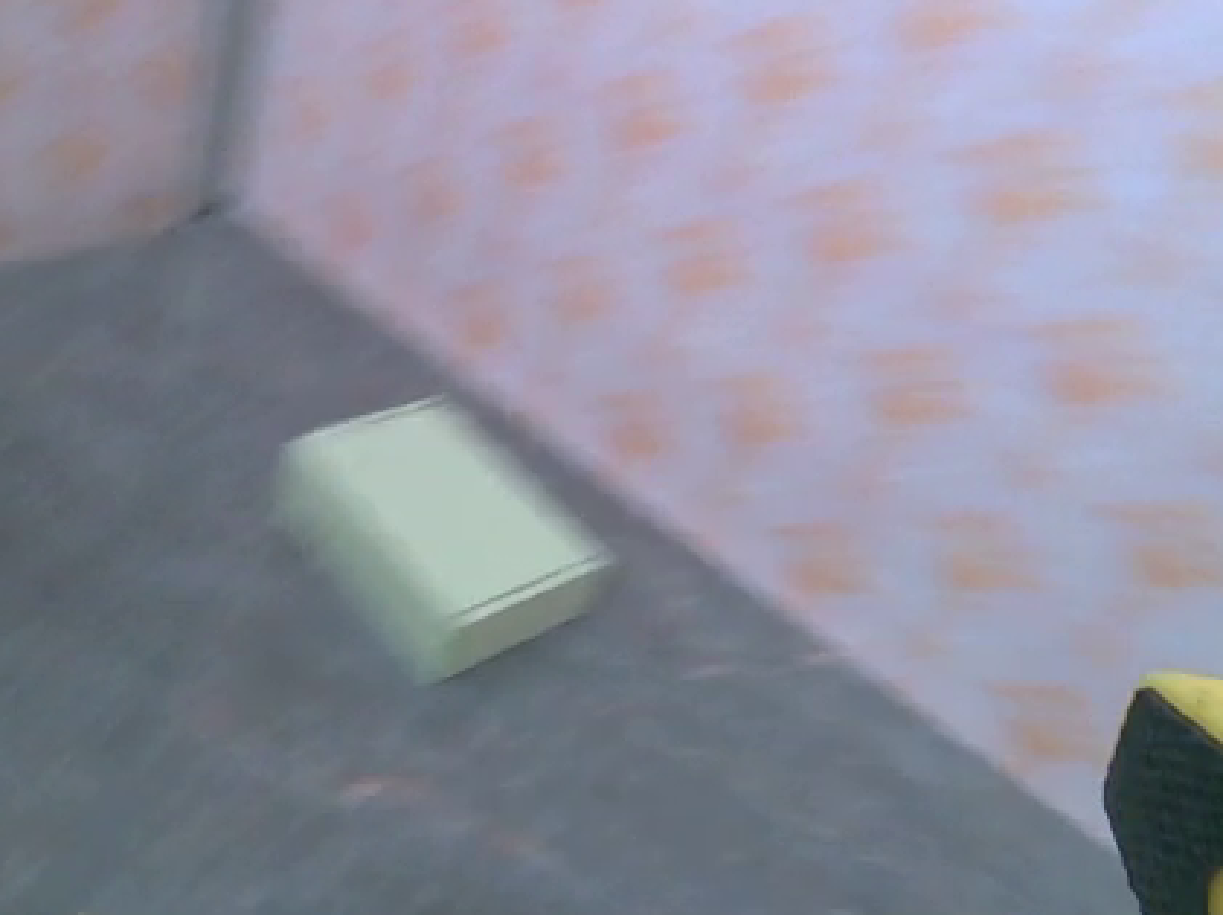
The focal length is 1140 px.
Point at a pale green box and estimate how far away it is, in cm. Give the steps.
Position in the image: (434, 533)
Endpoints: (347, 422), (529, 637)
Apparent size = sqrt((529 - 347)^2 + (637 - 422)^2) = 282 px
True size ≈ 15.6 cm
Depth = focal length * true size / apparent size = 1140 * 15.6 / 282 = 63.1 cm
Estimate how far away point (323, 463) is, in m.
0.60
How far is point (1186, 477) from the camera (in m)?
0.53
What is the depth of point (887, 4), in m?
0.57
